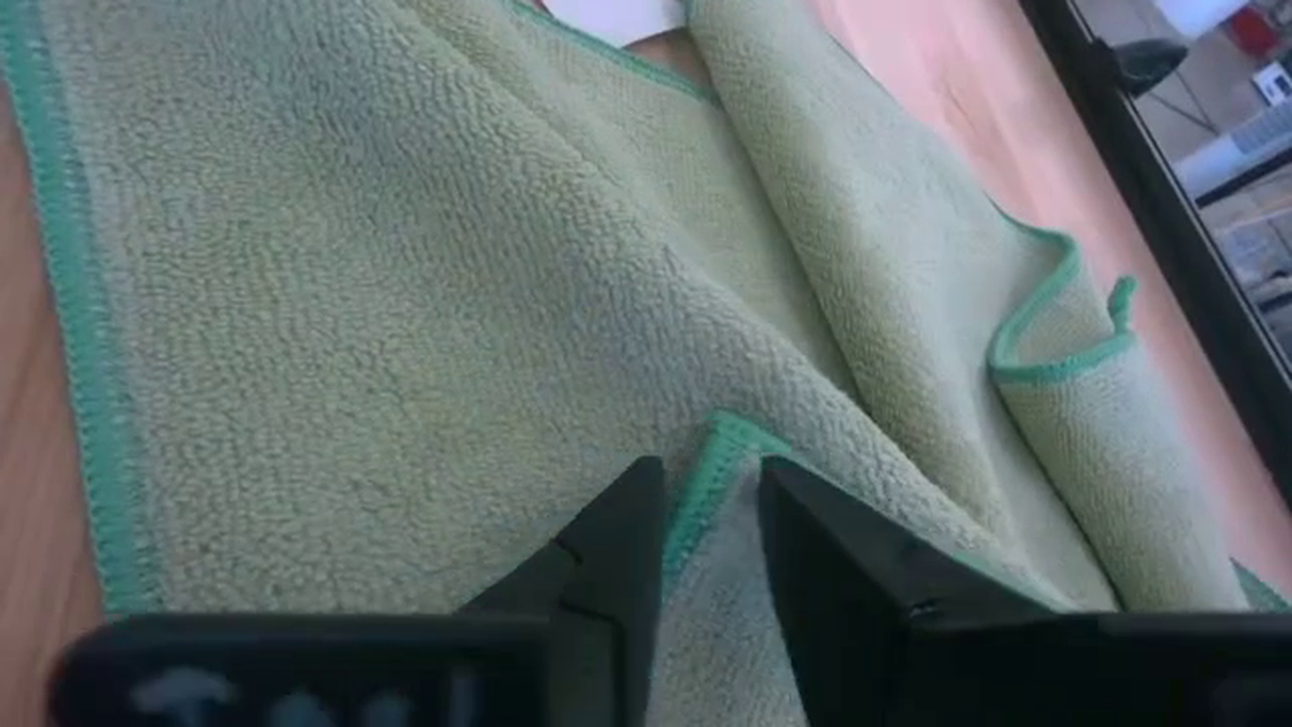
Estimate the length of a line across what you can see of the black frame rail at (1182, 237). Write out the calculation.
Real size ≈ 2.8 cm
Edge pixels: (1152, 253), (1204, 226)
Apparent size = sqrt((1204 - 1152)^2 + (253 - 226)^2) = 59 px
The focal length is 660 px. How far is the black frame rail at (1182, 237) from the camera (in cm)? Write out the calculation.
Distance from the camera = focal length * real size / apparent size = 660 * 2.8 / 59 = 31.3 cm
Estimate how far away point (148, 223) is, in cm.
9.7
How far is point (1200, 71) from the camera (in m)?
4.075
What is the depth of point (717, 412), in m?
0.116
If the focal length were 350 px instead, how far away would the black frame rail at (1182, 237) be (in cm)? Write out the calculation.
Distance from the camera = focal length * real size / apparent size = 350 * 2.8 / 59 = 16.6 cm
